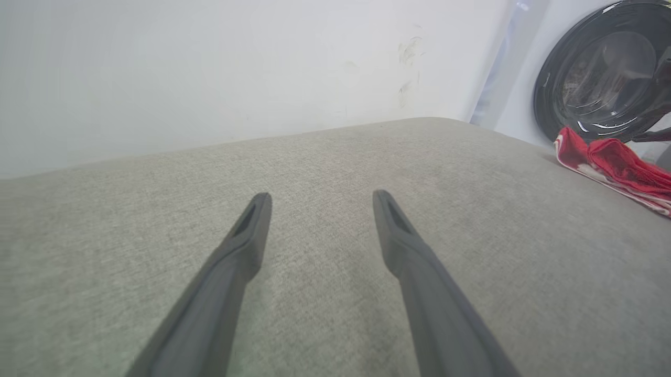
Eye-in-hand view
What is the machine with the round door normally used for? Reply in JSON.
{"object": "front-loading laundry machine", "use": "doing laundry"}
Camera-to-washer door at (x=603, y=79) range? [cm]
Approximately 75.6 centimetres.
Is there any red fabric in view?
Yes, there is red fabric on the right.
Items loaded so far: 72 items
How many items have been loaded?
72 items
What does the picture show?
Two gray gripper fingers reach over a plain gray surface, with a white wall behind and a red and white cloth near a round, dark-rimmed door on the right.
